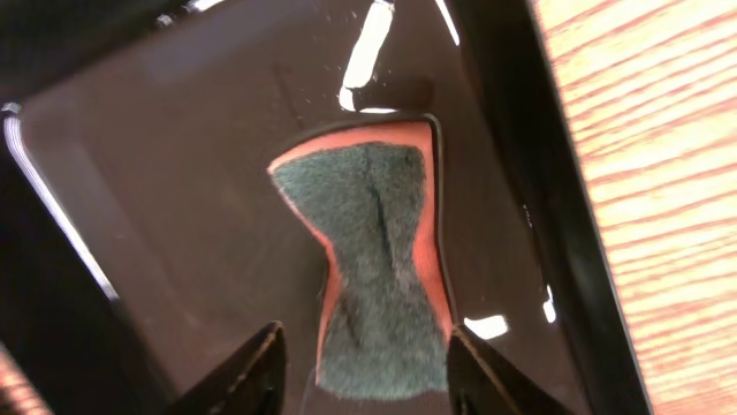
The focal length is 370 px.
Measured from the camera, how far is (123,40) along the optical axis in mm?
130

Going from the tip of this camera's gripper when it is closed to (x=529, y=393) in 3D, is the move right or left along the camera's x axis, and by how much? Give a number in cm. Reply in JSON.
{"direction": "right", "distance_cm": 2.7}

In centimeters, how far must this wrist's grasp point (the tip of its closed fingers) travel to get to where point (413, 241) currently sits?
3.8

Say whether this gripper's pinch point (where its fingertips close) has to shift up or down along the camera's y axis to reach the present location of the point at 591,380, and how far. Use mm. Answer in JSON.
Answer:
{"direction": "down", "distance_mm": 38}

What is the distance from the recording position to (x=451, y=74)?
127mm

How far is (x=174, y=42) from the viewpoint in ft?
0.425

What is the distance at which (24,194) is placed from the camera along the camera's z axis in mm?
141

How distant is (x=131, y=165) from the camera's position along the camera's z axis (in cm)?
14.1

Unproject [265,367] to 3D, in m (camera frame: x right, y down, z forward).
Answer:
(-0.021, 0.034, 0.078)

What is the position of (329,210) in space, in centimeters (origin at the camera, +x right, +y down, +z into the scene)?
(-1.1, 0.1, 11.7)

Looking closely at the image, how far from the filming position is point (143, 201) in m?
0.145

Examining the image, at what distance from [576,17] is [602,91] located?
0.088 feet

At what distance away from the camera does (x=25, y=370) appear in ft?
0.409

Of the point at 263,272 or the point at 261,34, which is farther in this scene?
the point at 263,272

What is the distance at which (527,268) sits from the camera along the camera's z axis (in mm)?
144

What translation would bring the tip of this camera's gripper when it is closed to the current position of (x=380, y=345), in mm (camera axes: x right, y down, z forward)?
(5, 12, 30)

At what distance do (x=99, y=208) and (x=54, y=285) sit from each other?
0.033m

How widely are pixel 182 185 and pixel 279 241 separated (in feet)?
0.140

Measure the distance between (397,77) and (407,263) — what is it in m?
0.063

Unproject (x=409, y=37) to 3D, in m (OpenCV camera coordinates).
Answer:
(0.015, -0.057, 0.125)

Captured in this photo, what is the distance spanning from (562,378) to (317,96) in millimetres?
151

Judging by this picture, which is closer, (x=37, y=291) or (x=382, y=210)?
(x=382, y=210)

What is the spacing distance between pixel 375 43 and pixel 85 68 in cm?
10.5

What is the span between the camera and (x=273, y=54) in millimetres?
129
